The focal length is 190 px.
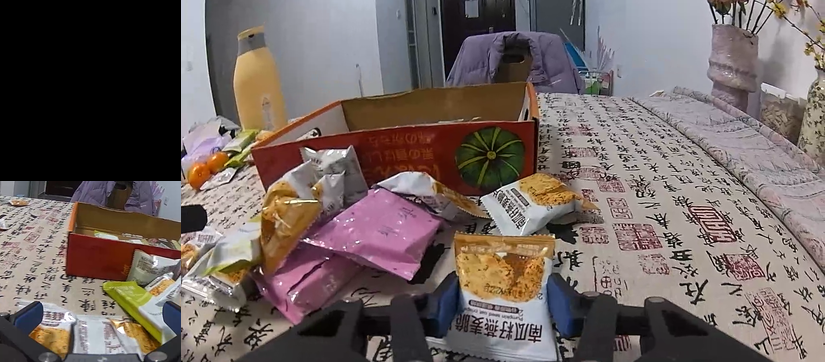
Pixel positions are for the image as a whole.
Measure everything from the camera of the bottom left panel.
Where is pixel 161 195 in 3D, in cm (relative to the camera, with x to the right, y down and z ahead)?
(84.2, -90.2, 200.0)

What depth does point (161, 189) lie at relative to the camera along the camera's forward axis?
2.00m

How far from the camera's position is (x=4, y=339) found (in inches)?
2.94

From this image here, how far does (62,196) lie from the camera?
4464 millimetres

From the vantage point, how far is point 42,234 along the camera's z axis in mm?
404

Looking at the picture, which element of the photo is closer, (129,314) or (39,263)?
(129,314)

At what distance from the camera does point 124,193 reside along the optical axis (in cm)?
121.8

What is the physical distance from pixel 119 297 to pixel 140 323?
5.2 cm

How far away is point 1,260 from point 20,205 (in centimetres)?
37.6

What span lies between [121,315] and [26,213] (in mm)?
424

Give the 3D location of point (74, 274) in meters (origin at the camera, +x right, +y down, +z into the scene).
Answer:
(-0.025, 0.004, 0.288)

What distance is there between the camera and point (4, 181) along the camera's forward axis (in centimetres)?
233.5

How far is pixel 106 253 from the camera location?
0.27 meters

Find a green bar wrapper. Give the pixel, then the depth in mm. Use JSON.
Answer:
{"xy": [129, 295], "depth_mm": 229}

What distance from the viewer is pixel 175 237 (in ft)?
1.61

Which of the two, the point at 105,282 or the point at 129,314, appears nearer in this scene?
the point at 129,314

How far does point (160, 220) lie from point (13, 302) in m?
0.42

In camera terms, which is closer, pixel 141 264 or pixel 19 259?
pixel 141 264
